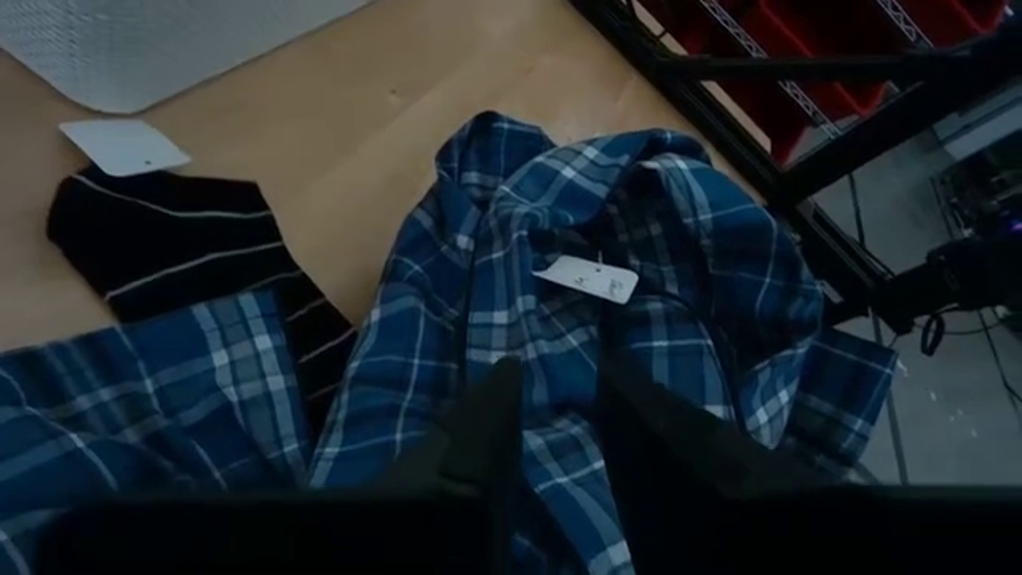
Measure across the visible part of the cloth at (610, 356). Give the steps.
Actual size ≈ 22.6 cm
Edge pixels: (387, 265), (857, 457)
Size in pixels = √((857 − 387)² + (457 − 265)²) = 508 px
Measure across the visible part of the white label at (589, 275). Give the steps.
Actual size ≈ 3.4 cm
Edge pixels: (553, 264), (632, 289)
Size in pixels = √((632 − 553)² + (289 − 264)²) = 83 px
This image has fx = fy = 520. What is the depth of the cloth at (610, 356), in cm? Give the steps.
Distance = focal length × actual size / size in pixels = 520 × 22.6 / 508 = 23.1 cm
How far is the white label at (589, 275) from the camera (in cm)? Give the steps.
Distance = focal length × actual size / size in pixels = 520 × 3.4 / 83 = 21.3 cm
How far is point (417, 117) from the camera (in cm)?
37.2
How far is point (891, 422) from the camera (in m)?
2.449
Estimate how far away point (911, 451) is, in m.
2.415
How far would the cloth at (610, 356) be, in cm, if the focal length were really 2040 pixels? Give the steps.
Distance = focal length × actual size / size in pixels = 2040 × 22.6 / 508 = 90.8 cm
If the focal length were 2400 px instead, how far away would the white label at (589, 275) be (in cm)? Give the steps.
Distance = focal length × actual size / size in pixels = 2400 × 3.4 / 83 = 98.3 cm
